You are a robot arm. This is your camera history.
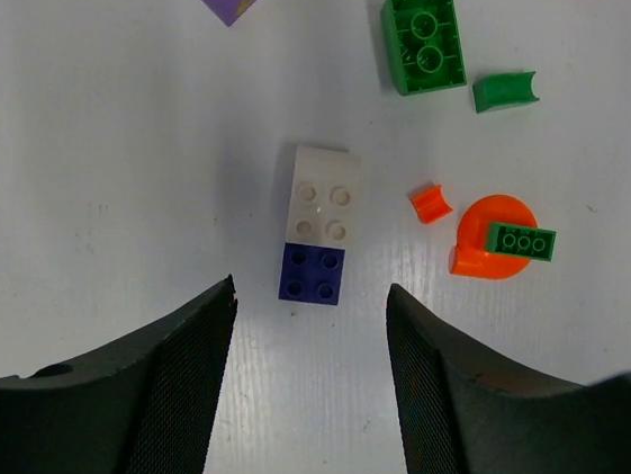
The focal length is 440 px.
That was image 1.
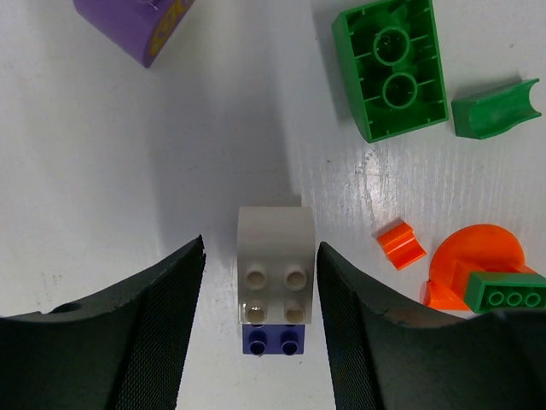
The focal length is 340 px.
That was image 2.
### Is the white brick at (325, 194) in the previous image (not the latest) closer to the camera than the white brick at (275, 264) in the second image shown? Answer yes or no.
no

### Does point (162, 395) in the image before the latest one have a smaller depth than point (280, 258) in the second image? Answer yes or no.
yes

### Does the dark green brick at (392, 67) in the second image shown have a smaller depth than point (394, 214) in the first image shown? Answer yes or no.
yes

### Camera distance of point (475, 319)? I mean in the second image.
roughly 1.5 in

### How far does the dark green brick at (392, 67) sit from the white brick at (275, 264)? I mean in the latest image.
roughly 3.4 in

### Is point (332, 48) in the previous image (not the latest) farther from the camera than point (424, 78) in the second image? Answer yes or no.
yes

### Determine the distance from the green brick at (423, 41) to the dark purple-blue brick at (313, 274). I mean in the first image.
roughly 5.0 in

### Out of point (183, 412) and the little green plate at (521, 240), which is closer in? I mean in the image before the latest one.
point (183, 412)

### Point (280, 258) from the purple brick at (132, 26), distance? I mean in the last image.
roughly 4.0 in

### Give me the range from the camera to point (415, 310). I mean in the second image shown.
roughly 3.0 in

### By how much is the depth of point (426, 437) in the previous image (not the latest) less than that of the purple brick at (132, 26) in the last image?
1.2 in

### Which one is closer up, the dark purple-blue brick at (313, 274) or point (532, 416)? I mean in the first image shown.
point (532, 416)

